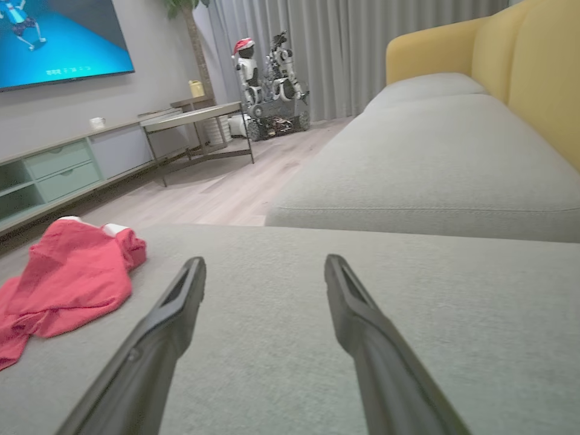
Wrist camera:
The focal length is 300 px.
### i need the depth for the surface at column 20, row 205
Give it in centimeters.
Maybe 177.4 cm.

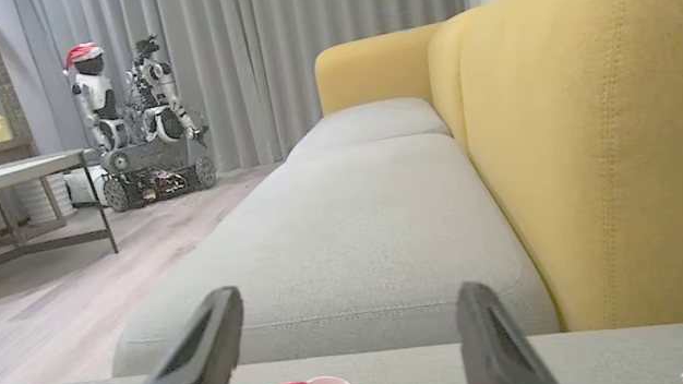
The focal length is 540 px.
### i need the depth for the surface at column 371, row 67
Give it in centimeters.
Maybe 288.9 cm.

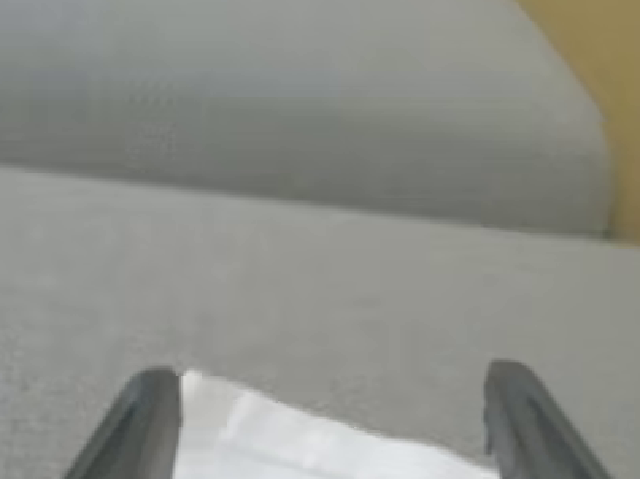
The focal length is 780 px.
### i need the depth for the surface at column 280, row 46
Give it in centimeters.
Maybe 46.7 cm.

